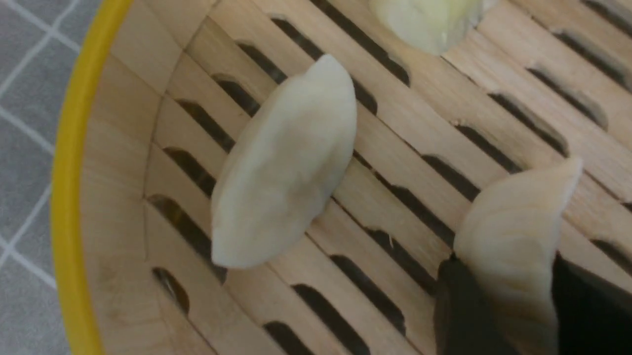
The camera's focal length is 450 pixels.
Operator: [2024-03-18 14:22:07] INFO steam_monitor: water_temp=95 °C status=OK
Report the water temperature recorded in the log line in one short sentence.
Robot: The recorded water temperature is 95 °C.
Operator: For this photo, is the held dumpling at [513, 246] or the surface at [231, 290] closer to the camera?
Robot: the held dumpling at [513, 246]
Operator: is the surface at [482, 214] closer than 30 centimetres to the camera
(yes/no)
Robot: yes
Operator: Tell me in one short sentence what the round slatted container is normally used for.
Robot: It is normally used for steaming food.
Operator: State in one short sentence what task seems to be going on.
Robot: A gripper seems to be placing dumplings in a bamboo steamer or picking them up from it.
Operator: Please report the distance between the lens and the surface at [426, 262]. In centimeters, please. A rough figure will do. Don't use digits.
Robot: fourteen centimetres
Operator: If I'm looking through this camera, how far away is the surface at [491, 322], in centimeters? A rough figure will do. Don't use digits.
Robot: nine centimetres
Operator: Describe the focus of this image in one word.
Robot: Blurry
